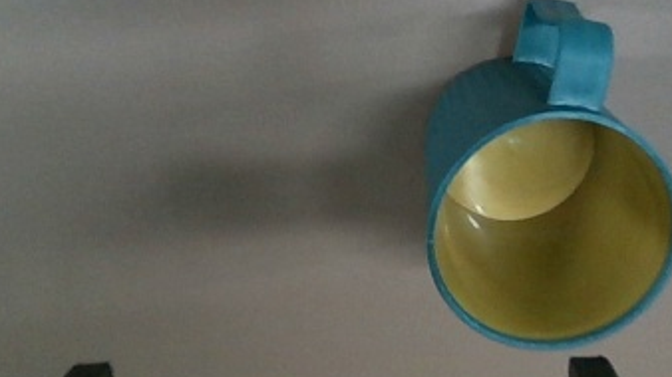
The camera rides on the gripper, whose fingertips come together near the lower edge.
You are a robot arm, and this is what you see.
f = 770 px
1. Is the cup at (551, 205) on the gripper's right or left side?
right
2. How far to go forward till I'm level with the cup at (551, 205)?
16.3 cm
